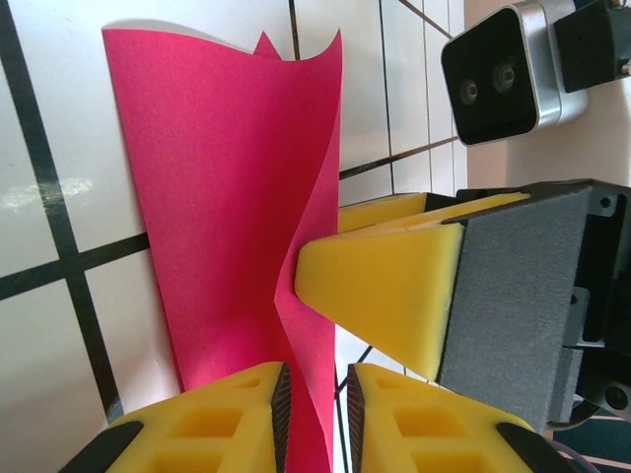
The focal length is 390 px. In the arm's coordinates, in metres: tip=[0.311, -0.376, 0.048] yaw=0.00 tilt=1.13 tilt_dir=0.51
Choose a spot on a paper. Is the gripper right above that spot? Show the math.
Paper: at (231, 130)
Where the gripper would land: (213, 359)
Gap right in the picture ≈ 0.006 m
Gap up in the picture ≈ 0.066 m
Picture right, in the arm's axes = (cos(yaw), sin(yaw)) = (cos(0.00), sin(0.00)) = (1.000, 0.000)
Picture up, in the arm's axes = (-sin(yaw), cos(yaw)) = (0.000, 1.000)
Move = gap right · picture right + gap up · picture up = 0.006 · (1.000, 0.000) + 0.066 · (0.000, 1.000) = (0.006, 0.066) m
Target = tip + move = (0.311, -0.376) + (0.006, 0.066) = (0.317, -0.310) m
Distance to move = √(0.006² + 0.066²) = 0.066 m
Lined up (within 0.02 m)? 0.066 ≥ 0.02, so no
